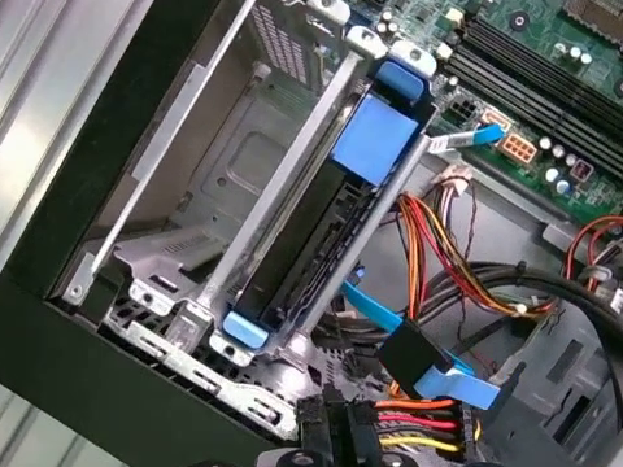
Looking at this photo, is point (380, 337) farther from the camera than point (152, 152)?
yes

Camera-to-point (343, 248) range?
Somewhere near 197 millimeters.

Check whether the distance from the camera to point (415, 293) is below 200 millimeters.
no

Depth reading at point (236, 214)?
It's about 346 millimeters away.

